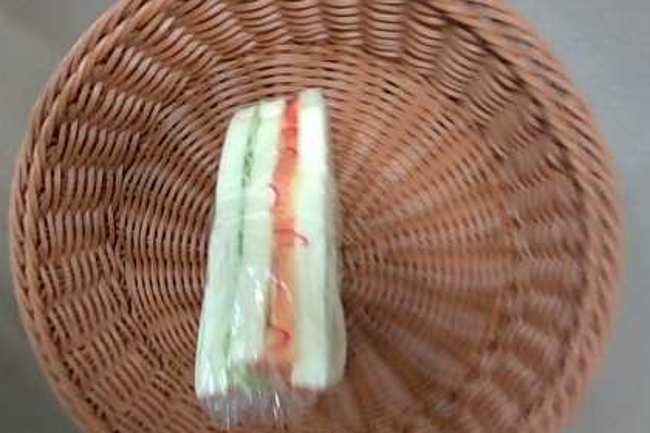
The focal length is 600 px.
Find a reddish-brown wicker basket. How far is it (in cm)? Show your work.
Position in the image: (505, 189)
Edge pixels: (33, 116), (597, 358)
Size in pixels = √((597 - 33)² + (358 - 116)²) = 614 px
Real size ≈ 28.6 cm
Depth = focal length × real size / size in pixels = 600 × 28.6 / 614 = 27.9 cm
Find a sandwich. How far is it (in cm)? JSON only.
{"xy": [273, 257], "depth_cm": 24.1}
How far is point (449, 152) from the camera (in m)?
0.305
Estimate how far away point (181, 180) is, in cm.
32.9
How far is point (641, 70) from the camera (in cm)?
29.3
